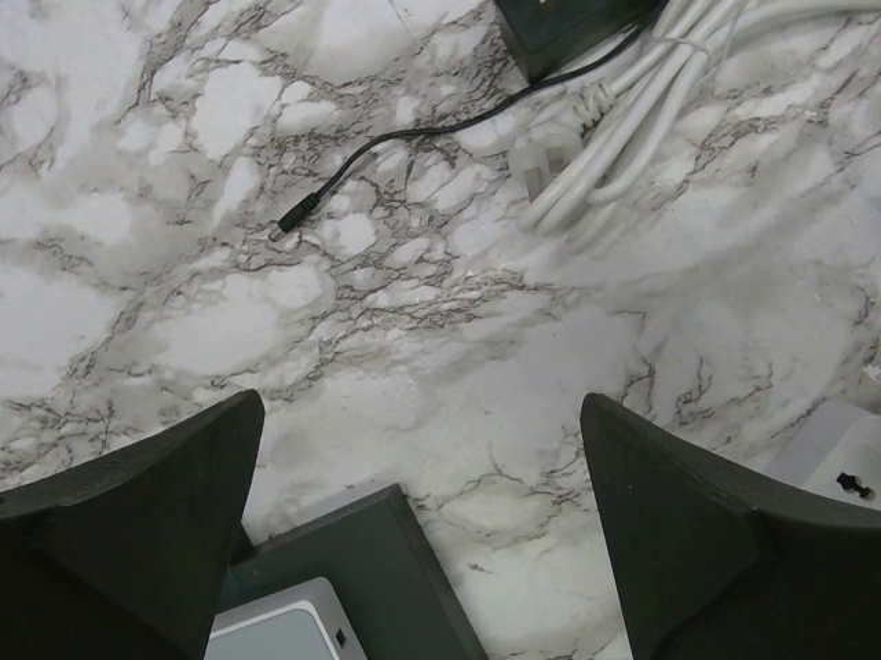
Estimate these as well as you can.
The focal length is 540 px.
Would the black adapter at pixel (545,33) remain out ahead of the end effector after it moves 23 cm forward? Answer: No.
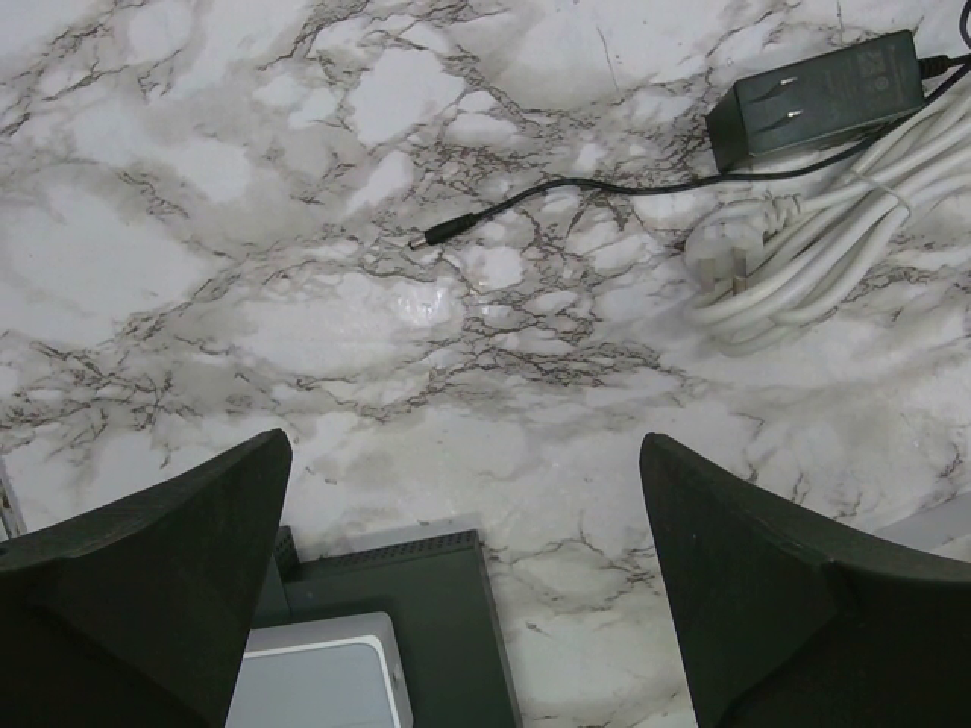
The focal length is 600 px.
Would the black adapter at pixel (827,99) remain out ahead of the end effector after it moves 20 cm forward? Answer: No.
